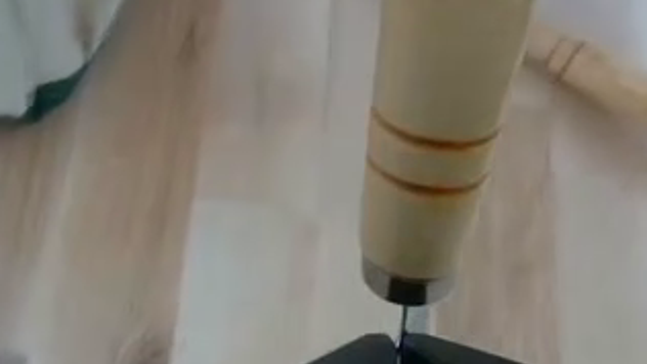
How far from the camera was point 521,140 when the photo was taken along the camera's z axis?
10.23 inches

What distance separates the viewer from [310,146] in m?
0.25

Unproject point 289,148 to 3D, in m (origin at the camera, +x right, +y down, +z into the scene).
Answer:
(-0.012, -0.012, 0.245)

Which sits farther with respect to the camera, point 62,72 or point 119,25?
point 119,25

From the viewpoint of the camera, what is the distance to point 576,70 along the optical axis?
0.856ft

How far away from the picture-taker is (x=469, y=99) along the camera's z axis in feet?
0.28

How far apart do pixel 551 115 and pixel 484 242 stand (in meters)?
0.06

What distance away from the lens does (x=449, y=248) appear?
0.10 meters

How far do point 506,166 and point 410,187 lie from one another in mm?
174

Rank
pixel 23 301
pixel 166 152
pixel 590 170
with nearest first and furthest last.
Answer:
1. pixel 23 301
2. pixel 166 152
3. pixel 590 170

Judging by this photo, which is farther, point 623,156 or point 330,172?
point 623,156

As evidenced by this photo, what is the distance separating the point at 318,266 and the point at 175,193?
0.06 metres

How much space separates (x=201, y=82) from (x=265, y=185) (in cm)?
4.7

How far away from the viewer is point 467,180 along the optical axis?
0.299ft

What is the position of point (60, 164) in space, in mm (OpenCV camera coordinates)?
(-90, -6, 230)

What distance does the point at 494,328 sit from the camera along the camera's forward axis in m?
0.23

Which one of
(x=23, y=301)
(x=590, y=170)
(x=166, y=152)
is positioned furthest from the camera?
(x=590, y=170)

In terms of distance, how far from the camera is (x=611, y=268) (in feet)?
0.79

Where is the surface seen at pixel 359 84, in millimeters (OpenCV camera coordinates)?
(14, -37, 260)

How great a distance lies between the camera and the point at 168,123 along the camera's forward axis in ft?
0.80

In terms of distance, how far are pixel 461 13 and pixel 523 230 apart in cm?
18.0

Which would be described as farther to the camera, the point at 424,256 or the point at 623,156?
the point at 623,156

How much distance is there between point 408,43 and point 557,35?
20.3 centimetres
